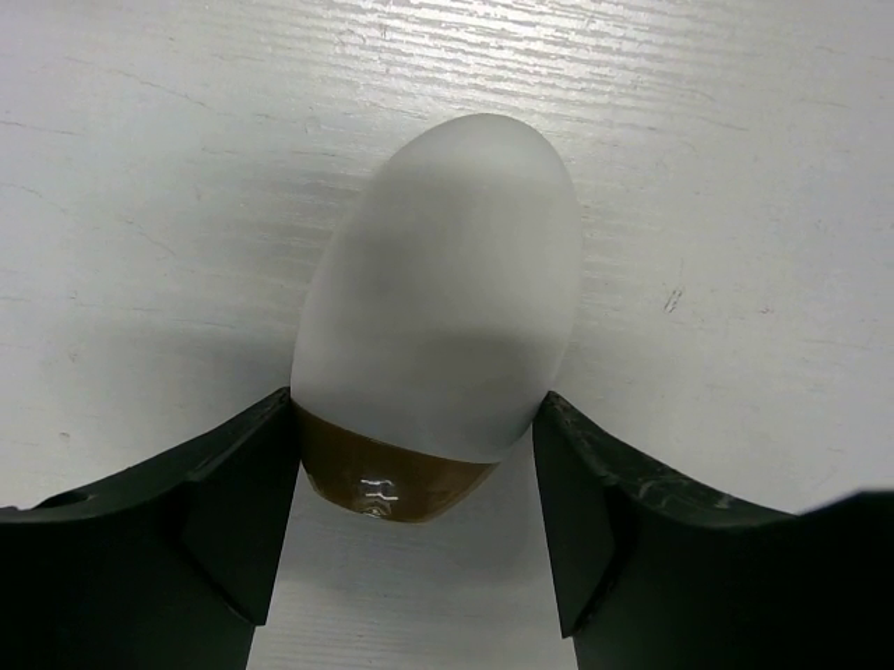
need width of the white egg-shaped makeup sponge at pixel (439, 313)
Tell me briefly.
Around 6.5 cm, I'd say.
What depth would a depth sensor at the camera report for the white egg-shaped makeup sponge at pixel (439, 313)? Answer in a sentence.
The white egg-shaped makeup sponge at pixel (439, 313) sits about 13.6 cm away.
